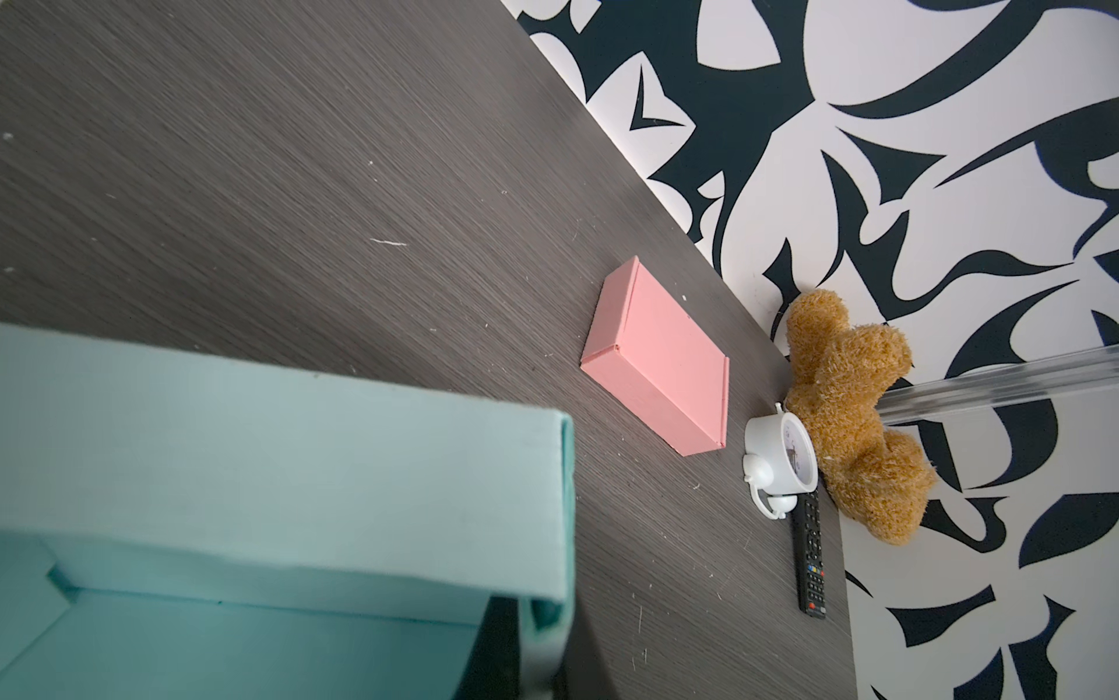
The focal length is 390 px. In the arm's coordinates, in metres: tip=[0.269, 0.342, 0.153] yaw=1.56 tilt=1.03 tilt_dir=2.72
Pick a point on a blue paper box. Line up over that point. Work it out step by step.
Blue paper box: at (241, 436)
Going straight down, the gripper lands at: (389, 560)
Gap right in the image ≈ -0.065 m
Gap up in the image ≈ 0.020 m
Image right, in the arm's axes = (cos(yaw), sin(yaw)) = (cos(1.56), sin(1.56)) = (0.011, 1.000)
Image up, in the arm's axes = (-sin(yaw), cos(yaw)) = (-1.000, 0.011)
Move = gap right × image right + gap up × image up = -0.065 × (0.011, 1.000) + 0.020 × (-1.000, 0.011) = (-0.021, -0.065) m
Goal = tip + move = (0.269, 0.342) + (-0.021, -0.065) = (0.248, 0.277) m
Distance to move = √((-0.021)² + (-0.065)²) = 0.068 m
Already lined up (within 0.02 m)? 0.068 ≥ 0.02, so no
